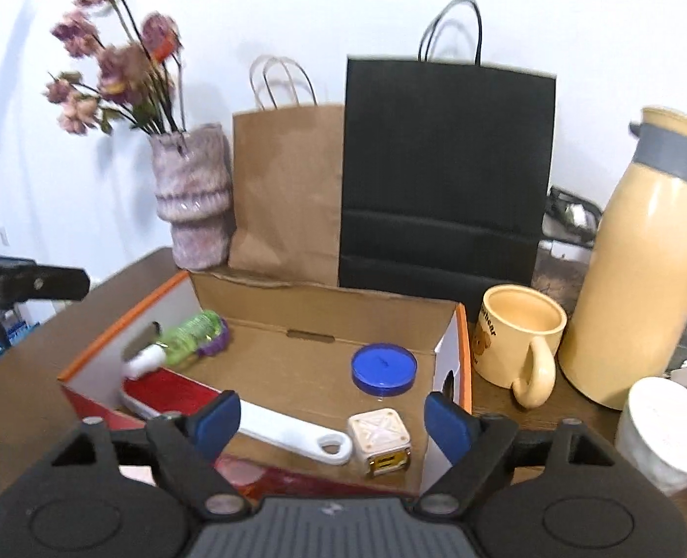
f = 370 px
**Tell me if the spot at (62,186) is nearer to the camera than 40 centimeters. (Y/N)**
N

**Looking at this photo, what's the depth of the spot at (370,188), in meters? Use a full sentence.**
The spot at (370,188) lies at roughly 0.443 meters from the camera.

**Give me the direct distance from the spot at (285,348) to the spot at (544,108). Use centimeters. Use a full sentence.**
The spot at (285,348) and the spot at (544,108) sit about 40.1 centimeters from each other.

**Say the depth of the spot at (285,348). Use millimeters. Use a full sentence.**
Measured from the camera, the spot at (285,348) is 401 millimeters away.

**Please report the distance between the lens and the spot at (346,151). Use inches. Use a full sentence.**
The spot at (346,151) appears at a camera distance of 17.1 inches.

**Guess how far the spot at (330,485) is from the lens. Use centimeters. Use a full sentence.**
Looking through the camera, the spot at (330,485) is about 18.4 centimeters away.

